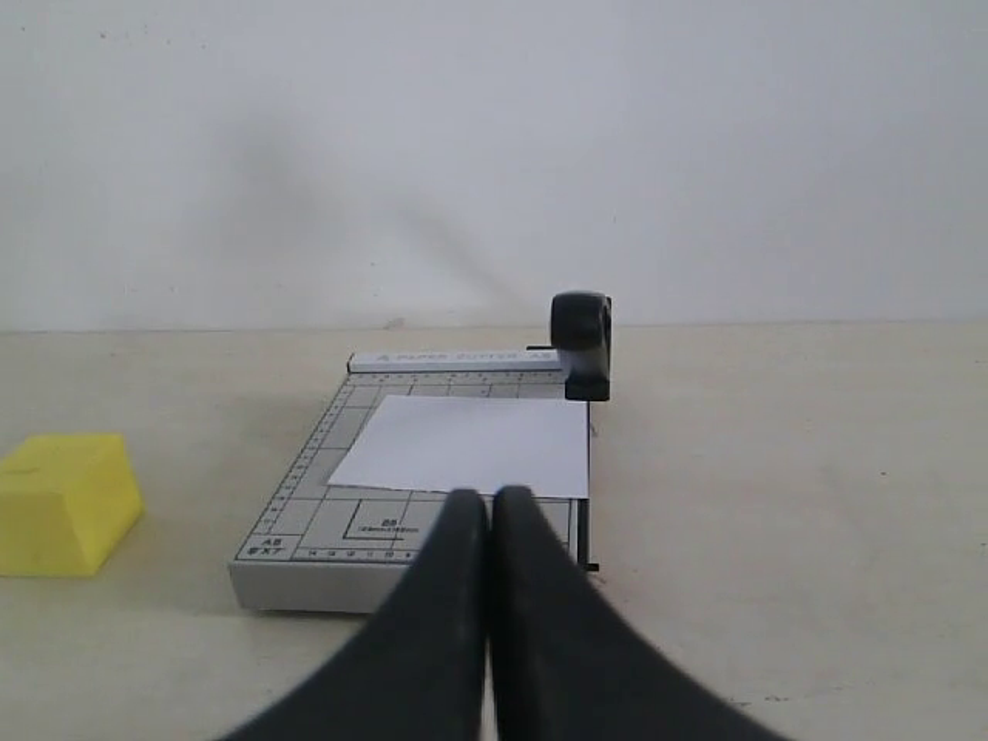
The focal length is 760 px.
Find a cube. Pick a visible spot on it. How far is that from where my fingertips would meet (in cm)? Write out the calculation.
Where the fingertips would meet: pixel (488, 540), depth ~ 12.0 cm
Cube: pixel (62, 500), depth ~ 42.0 cm
Ahead = object depth - fingertip depth = 42.0 - 12.0 = 30.0 cm
Right of the fingertips ~ -23.4 cm
Down from the fingertips ~ 5.7 cm
Straight-line distance = sqrt(ahead**2 + right**2 + down**2) = sqrt(30.0**2 + (-23.4)**2 + 5.7**2) = 38.5 cm
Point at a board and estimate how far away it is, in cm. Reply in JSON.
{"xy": [311, 533], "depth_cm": 40.1}
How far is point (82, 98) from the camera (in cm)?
67.2
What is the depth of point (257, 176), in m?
0.681
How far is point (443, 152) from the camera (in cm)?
64.6
